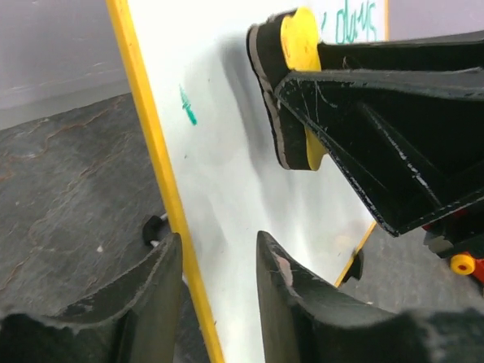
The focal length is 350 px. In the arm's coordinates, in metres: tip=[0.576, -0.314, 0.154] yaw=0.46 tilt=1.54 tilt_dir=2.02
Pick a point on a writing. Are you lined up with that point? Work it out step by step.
Writing: at (355, 26)
Spot straight below the gripper: (196, 263)
Offset right in the picture ≈ 0.113 m
Offset up in the picture ≈ 0.221 m
Picture right, in the arm's axes = (cos(yaw), sin(yaw)) = (cos(0.46), sin(0.46)) = (0.896, 0.444)
Picture up, in the arm's axes = (-sin(yaw), cos(yaw)) = (-0.444, 0.896)
Move = offset right * picture right + offset up * picture up = 0.113 * (0.896, 0.444) + 0.221 * (-0.444, 0.896) = (0.003, 0.248) m
New position = tip + move = (0.576, -0.314) + (0.003, 0.248) = (0.579, -0.066) m
Distance to move = sqrt(0.003^2 + 0.248^2) = 0.248 m
Lined up (within 0.02 m)? 0.248 >= 0.02, so no
